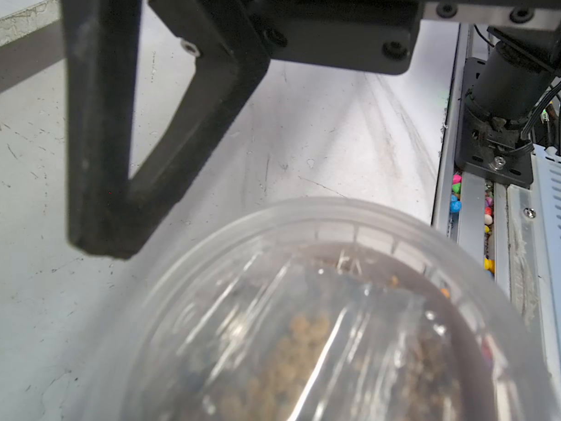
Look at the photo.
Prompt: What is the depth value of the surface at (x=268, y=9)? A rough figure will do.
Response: Around 95 millimeters

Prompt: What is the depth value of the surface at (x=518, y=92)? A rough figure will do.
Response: Around 244 millimeters

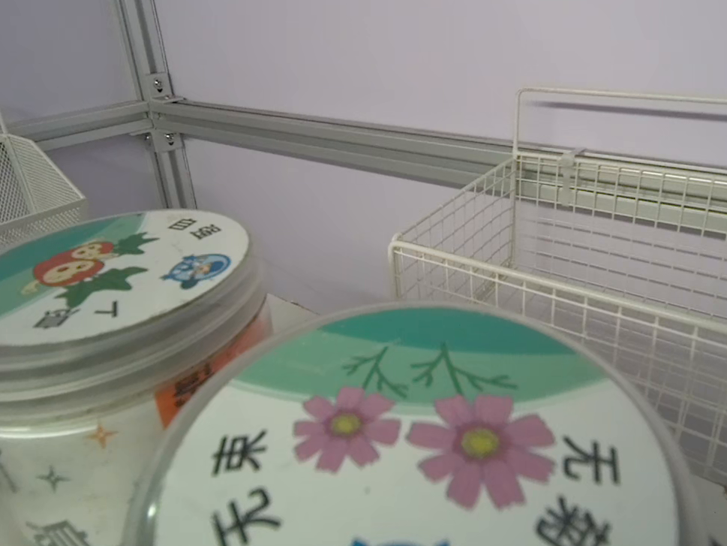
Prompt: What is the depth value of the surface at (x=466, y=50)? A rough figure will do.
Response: Around 360 millimeters

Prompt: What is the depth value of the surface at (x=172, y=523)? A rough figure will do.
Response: Around 71 millimeters

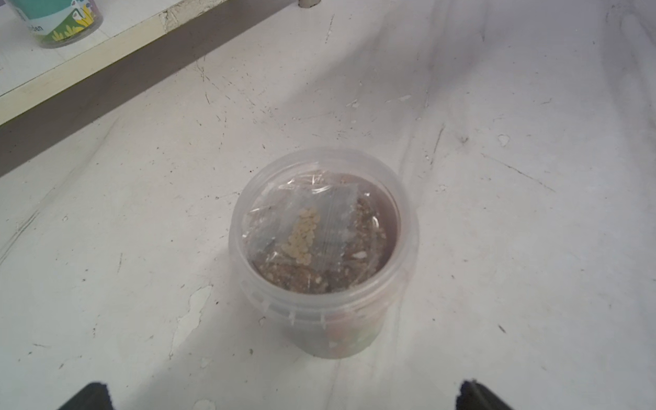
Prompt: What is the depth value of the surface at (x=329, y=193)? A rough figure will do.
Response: Around 141 millimeters

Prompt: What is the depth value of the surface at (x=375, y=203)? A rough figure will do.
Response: Around 137 millimeters

